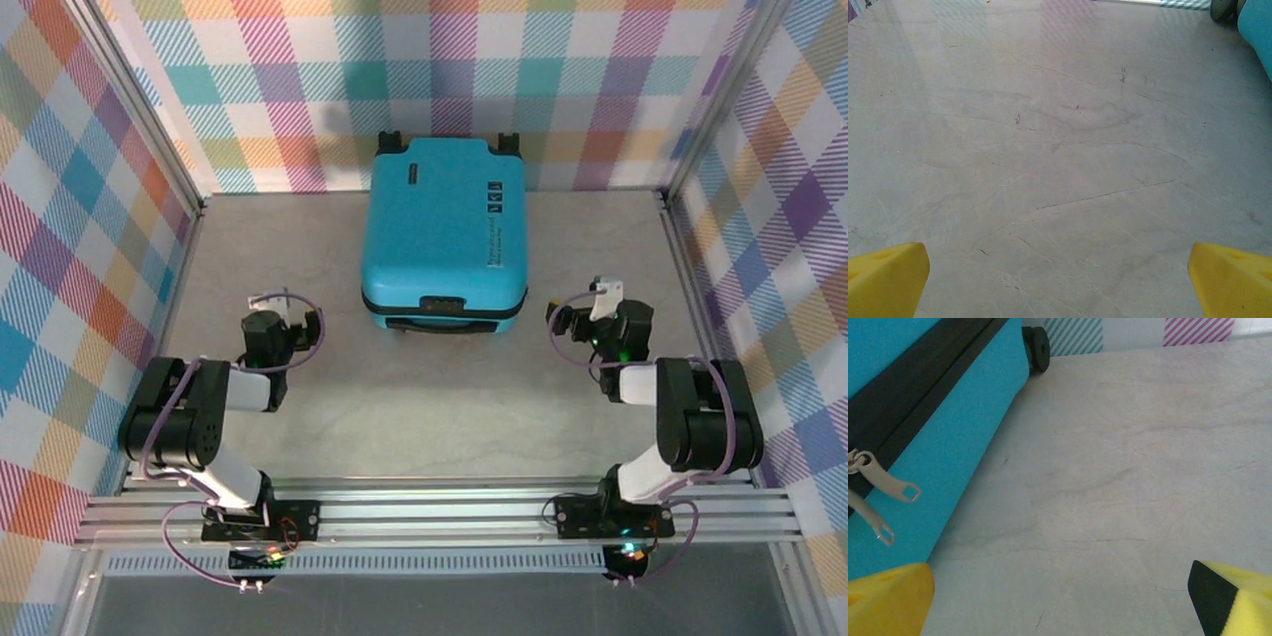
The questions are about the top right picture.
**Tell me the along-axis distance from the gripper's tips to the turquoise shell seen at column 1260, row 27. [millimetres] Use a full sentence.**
Along the tool axis, the turquoise shell seen at column 1260, row 27 sits beyond the tool tip by 206 millimetres.

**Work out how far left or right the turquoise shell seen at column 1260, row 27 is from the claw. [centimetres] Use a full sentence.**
I need to move sideways to line up with the turquoise shell seen at column 1260, row 27, and the move is 19.3 centimetres right.

